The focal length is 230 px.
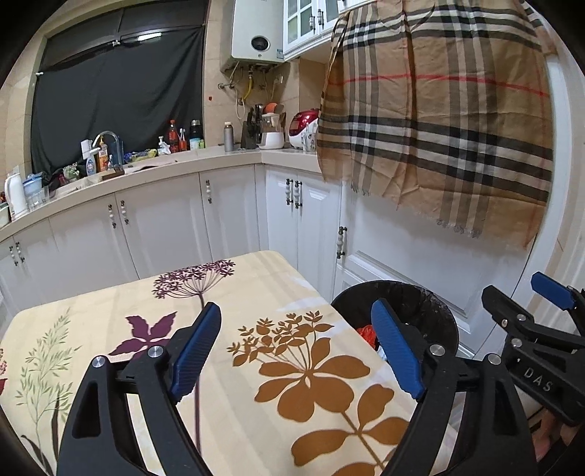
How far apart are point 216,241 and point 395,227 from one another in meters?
0.940

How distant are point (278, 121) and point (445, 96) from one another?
1.155 m

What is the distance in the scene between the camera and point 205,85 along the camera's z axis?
123.3cm

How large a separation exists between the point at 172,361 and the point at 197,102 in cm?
178.2

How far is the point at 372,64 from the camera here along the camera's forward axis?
403 millimetres

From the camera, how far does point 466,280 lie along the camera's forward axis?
420mm

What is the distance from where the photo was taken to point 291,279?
0.395 meters

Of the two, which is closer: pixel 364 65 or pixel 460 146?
pixel 460 146

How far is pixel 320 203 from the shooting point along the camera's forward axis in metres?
0.842

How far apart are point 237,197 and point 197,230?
27.8 cm

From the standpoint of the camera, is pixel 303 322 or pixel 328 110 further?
pixel 328 110

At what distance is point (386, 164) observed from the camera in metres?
0.482

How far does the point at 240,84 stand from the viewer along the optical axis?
4.321 ft

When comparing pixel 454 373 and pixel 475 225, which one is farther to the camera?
pixel 475 225

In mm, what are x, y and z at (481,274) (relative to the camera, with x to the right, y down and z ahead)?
(428, 66, 381)

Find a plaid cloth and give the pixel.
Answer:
[439,110]

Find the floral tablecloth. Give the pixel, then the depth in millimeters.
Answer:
(256, 385), 214 millimeters

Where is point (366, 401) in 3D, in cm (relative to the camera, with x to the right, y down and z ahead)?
(7.6, 16.6, 19.0)

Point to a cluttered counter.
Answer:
[146, 161]

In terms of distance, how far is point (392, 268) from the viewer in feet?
2.050
